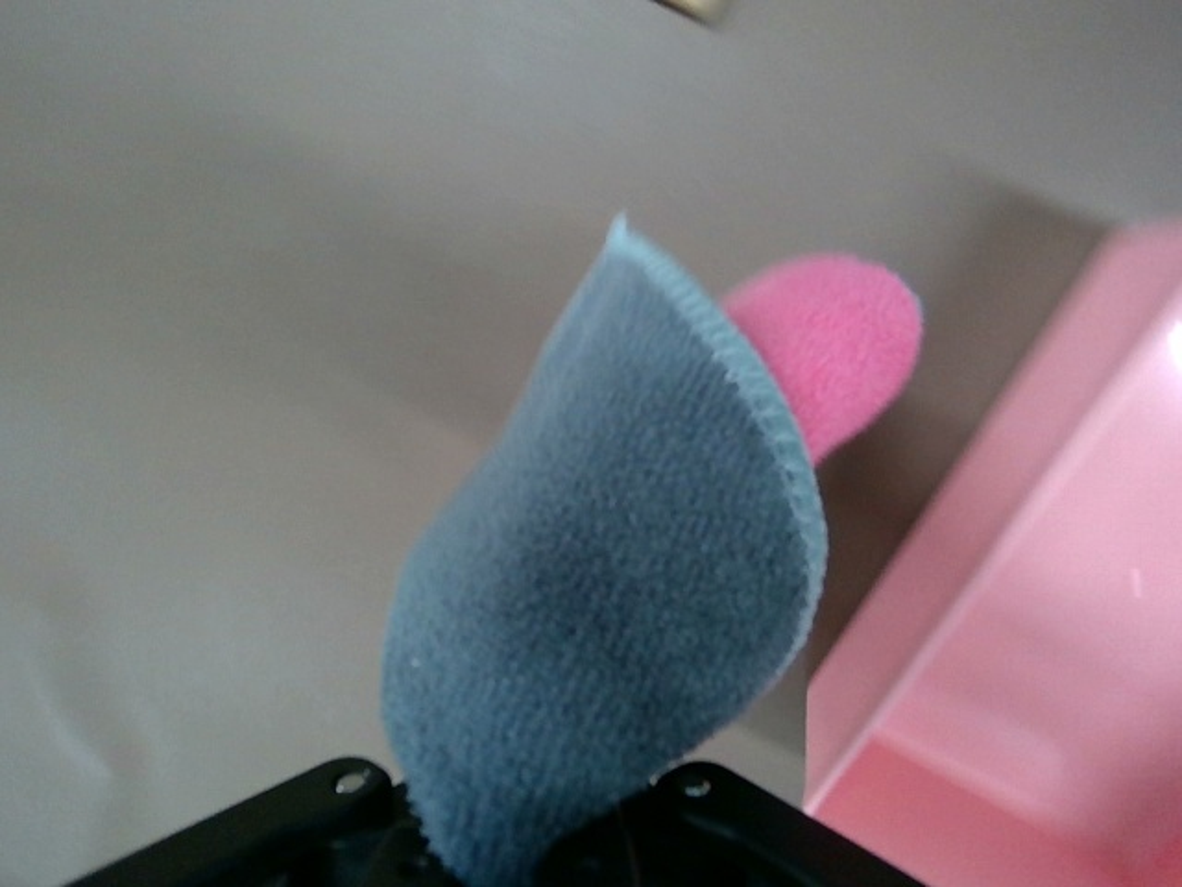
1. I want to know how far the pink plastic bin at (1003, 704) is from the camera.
41.2 cm
